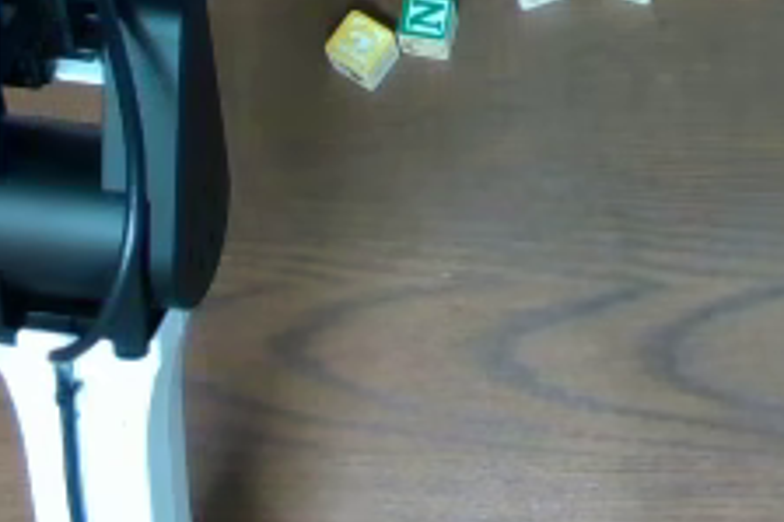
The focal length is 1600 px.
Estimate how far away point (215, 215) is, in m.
0.59
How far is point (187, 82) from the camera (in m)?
0.54
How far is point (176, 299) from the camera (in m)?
0.55
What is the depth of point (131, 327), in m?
0.56
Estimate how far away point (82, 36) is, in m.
0.56
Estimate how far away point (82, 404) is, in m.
0.58
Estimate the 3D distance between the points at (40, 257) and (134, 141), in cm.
5.6
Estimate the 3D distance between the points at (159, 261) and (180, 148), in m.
0.04
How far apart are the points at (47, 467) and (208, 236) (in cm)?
11.2
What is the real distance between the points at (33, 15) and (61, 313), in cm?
11.0
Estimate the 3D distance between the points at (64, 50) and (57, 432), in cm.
14.4
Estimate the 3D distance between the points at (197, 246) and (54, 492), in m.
0.12
